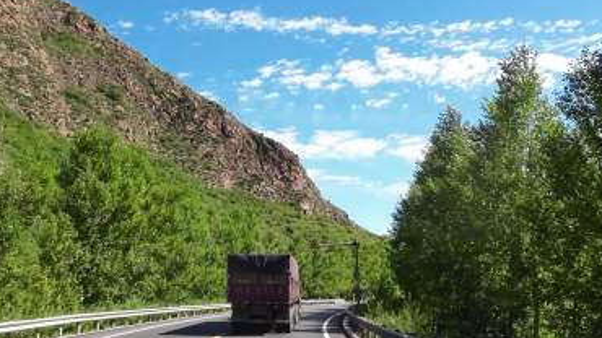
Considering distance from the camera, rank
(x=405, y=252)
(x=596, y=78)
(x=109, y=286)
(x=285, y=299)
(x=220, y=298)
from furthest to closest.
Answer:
(x=220, y=298), (x=109, y=286), (x=405, y=252), (x=285, y=299), (x=596, y=78)

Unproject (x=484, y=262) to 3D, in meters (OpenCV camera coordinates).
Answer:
(5.85, 3.03, 22.93)

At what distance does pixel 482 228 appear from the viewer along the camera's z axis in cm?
2257

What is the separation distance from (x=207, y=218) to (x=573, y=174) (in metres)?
64.6

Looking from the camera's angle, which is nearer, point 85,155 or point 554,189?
point 554,189

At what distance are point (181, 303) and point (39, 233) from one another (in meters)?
24.0

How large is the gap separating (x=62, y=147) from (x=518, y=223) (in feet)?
214

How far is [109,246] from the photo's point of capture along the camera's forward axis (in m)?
46.8

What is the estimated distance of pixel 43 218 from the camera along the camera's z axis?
38.0 metres

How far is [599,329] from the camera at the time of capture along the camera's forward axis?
15727 mm

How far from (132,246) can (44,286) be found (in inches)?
701

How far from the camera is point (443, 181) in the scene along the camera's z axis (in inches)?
1202

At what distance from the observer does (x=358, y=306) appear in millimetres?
45617

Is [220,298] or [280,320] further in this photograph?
[220,298]

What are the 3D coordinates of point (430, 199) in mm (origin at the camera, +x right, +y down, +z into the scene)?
(6314, 1517, 35146)

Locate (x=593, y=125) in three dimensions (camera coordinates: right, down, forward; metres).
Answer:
(5.80, -0.84, 14.55)

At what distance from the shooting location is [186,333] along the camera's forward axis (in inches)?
971

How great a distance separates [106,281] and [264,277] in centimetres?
2057

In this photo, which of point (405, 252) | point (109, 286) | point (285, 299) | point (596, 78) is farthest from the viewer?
point (109, 286)

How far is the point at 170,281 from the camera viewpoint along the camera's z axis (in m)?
59.5

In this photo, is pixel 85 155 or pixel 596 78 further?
pixel 85 155

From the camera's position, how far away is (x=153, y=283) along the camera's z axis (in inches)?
2143

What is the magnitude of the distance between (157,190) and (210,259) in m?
15.5
